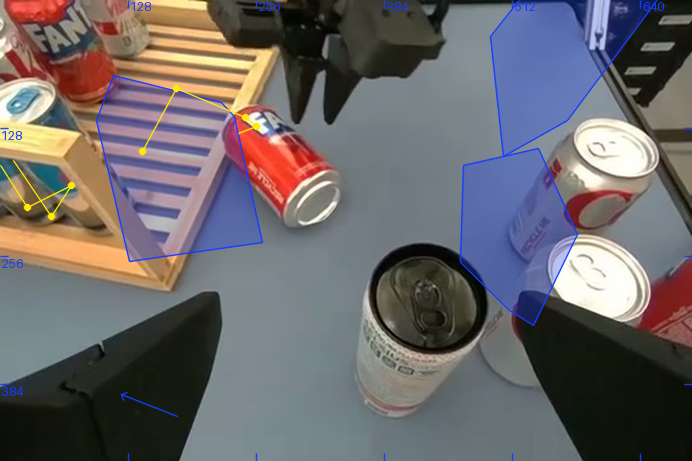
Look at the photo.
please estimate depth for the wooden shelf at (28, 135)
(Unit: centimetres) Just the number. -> 22.7
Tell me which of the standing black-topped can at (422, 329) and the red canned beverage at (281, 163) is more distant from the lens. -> red canned beverage
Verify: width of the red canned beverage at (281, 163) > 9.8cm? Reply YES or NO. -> NO.
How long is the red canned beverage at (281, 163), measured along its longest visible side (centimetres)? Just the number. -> 12.4
